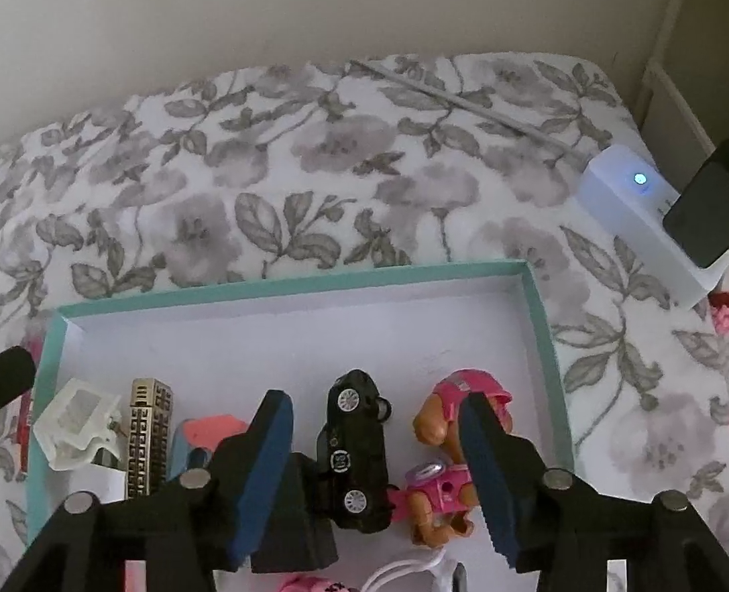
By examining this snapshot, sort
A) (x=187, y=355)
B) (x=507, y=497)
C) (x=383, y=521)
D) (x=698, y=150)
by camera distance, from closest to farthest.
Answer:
(x=507, y=497) → (x=383, y=521) → (x=187, y=355) → (x=698, y=150)

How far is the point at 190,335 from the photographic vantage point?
0.23m

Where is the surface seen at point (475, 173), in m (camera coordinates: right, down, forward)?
(0.075, -0.083, 0.265)

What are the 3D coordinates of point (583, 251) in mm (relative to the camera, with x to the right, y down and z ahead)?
(137, -27, 232)

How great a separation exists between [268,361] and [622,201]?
0.23 meters

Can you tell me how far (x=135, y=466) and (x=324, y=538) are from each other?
106 mm

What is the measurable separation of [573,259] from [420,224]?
0.10 meters

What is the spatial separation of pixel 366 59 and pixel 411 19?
0.07 meters

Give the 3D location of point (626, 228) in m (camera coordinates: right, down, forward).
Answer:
(0.167, -0.043, 0.224)

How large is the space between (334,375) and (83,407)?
0.485 feet

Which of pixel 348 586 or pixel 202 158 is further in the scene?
pixel 202 158

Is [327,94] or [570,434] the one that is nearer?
[570,434]

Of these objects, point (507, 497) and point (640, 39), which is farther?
point (640, 39)

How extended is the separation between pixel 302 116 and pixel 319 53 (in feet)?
0.42

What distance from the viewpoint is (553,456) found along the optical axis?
17.2cm

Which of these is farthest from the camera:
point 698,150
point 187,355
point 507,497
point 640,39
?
point 640,39

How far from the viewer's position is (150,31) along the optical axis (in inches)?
13.39

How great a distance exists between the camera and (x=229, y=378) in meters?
0.22

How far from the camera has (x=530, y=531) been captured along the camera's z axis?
0.06 metres

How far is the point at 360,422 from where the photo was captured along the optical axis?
170 mm

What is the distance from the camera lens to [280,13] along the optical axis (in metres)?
0.34

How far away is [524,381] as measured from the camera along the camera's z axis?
0.655 ft

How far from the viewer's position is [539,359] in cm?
19.0
